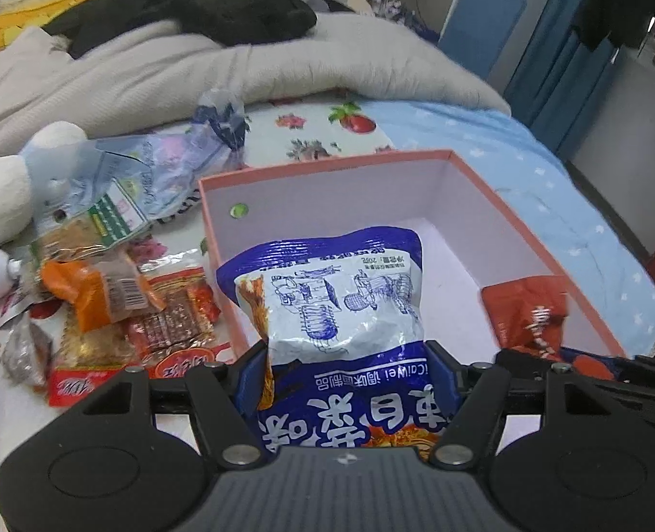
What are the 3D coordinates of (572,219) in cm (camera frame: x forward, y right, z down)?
(59.2, 48.4, -9.3)

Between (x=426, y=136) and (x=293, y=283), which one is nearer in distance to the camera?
(x=293, y=283)

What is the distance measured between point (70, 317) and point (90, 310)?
0.089 m

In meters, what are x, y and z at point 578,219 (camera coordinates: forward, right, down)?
(0.599, 0.508, -0.095)

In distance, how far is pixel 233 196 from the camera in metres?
0.341

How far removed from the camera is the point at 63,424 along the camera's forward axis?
58 mm

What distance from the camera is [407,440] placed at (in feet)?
0.423

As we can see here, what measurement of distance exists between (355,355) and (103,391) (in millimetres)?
90

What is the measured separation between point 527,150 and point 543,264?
0.541 meters

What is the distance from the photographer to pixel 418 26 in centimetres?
156.3

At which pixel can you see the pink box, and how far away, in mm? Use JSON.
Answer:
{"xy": [478, 234], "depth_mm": 412}

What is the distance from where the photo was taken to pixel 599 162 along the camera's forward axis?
1.713m

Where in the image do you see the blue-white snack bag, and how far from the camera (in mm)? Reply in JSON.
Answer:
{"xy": [340, 308], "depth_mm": 146}

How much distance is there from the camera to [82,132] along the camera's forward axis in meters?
0.387

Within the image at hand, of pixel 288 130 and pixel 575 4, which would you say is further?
pixel 575 4

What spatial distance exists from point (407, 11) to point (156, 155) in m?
1.818

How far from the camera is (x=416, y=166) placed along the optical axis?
41.7cm

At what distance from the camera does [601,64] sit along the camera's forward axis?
134.8cm

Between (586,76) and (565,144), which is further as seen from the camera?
(565,144)
